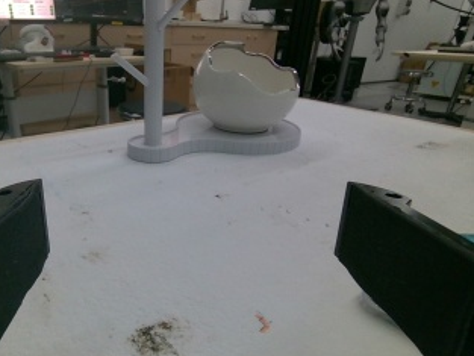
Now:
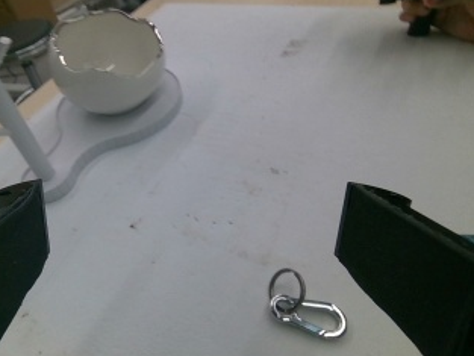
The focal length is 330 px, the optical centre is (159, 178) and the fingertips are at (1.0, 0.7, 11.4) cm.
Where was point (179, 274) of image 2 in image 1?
[255, 239]
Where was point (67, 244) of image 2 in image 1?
[149, 187]
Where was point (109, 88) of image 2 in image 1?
[240, 97]
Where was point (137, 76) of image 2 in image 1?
[268, 94]
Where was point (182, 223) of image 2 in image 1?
[271, 209]
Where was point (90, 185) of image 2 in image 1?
[187, 164]
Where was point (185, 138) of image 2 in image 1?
[294, 164]
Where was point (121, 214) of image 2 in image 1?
[210, 187]
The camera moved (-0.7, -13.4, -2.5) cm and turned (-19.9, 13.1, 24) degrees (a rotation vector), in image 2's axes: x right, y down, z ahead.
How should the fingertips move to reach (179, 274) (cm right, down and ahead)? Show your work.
In image 1: (255, 239)
Lens distortion: small
Without the rotation = (255, 239) rotated by (19.9, -13.1, -24) degrees = (171, 98)
Parallax in y = 98 - 274 = -176 px
Pixels from centre = 98 - 178 = -80 px
Depth = (focal length · move down - pixels from centre · move ahead) / parallax = (330 · (-13.4) - (-80) · (-2.5)) / (-176) = (-4422 - 200) / (-176) = -4622 / (-176) = 26.3 cm
Right of the camera = (x - centre x) · depth / focal length = (179 - 159) · 26.3 / 330 = 1.6 cm
Down from the camera = (y - centre y) · depth / focal length = (274 - 178) · 26.3 / 330 = 7.7 cm
From the fingertips = (right, down, depth) - fingertips = (1.6, 7.7, 26.3) - (1.0, 0.7, 11.4) = (0.6, 7.0, 14.9) cm
Would closing now pinch that exact spot? no
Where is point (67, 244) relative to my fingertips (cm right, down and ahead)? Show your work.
In image 1: (149, 187)
Lens distortion: small
Without the rotation = (149, 187) rotated by (19.9, -13.1, -24) degrees = (50, 90)
Parallax in y = 90 - 244 = -154 px
Pixels from centre = 90 - 178 = -88 px
Depth = (focal length · move down - pixels from centre · move ahead) / parallax = (330 · (-13.4) - (-88) · (-2.5)) / (-154) = (-4422 - 220) / (-154) = -4642 / (-154) = 30.1 cm
Right of the camera = (x - centre x) · depth / focal length = (67 - 159) · 30.1 / 330 = -8.4 cm
Down from the camera = (y - centre y) · depth / focal length = (244 - 178) · 30.1 / 330 = 6.0 cm
From the fingertips = (right, down, depth) - fingertips = (-8.4, 6.0, 30.1) - (1.0, 0.7, 11.4) = (-9.4, 5.3, 18.7) cm
Would closing now pinch that exact spot? no
